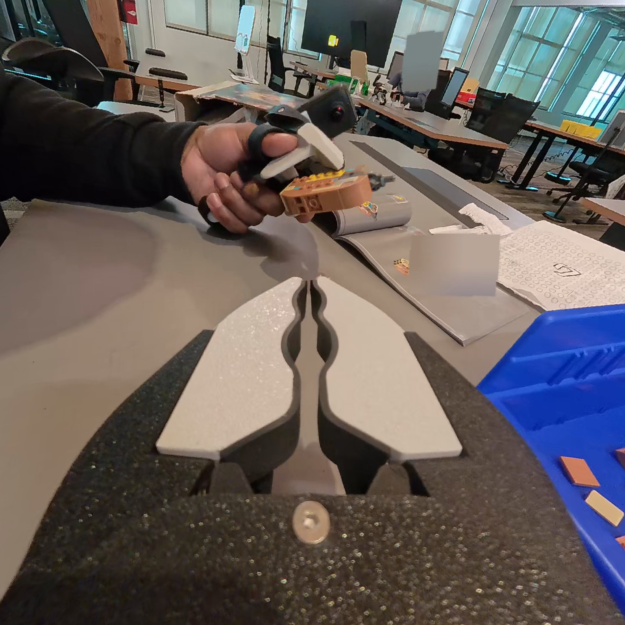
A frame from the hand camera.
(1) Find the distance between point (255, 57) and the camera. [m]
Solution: ~4.584 meters
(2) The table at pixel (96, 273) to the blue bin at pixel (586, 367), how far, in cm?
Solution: ~35.0 centimeters
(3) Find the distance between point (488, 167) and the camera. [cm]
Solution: ~269.3 centimeters
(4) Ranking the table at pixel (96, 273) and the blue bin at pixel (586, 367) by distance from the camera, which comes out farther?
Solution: The table
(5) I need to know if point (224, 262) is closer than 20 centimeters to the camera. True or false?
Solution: False
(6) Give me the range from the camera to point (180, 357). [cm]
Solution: ~8.6 centimeters
